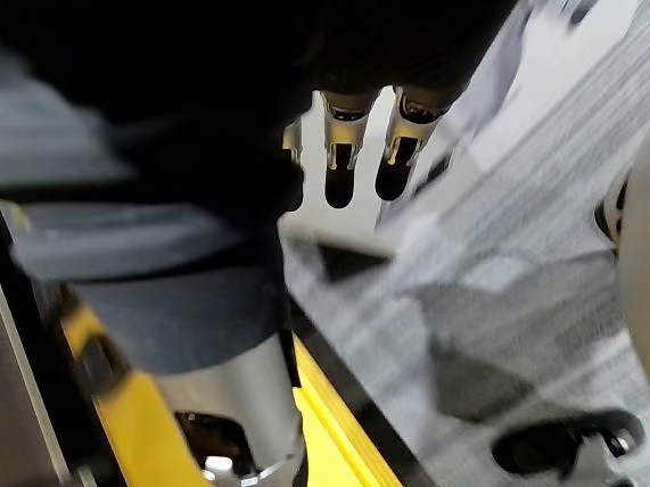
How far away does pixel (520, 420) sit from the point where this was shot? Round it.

49 cm

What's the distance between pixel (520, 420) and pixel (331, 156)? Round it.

52 cm

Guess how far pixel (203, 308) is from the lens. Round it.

6 cm

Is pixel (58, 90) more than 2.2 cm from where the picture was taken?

Yes

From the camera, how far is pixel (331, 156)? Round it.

16 cm

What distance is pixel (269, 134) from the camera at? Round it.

6 cm

